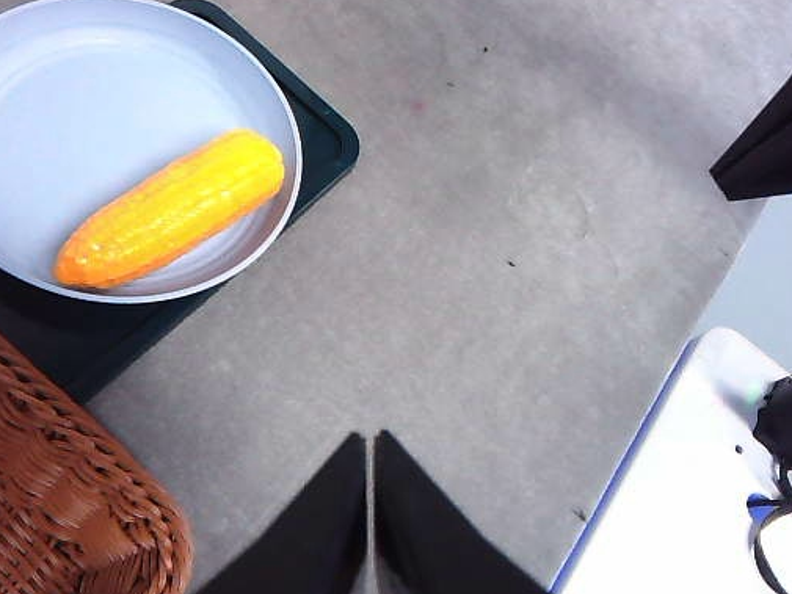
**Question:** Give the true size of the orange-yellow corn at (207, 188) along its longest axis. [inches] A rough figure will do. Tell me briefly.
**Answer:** 6 inches or so.

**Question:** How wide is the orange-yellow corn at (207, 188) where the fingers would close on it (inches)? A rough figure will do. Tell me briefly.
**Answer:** Probably around 2 inches.

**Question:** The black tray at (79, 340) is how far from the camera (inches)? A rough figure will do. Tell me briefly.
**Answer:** Roughly 15 inches.

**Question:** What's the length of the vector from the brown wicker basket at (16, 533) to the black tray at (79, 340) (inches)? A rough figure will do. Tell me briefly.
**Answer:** Around 4 inches, point to point.

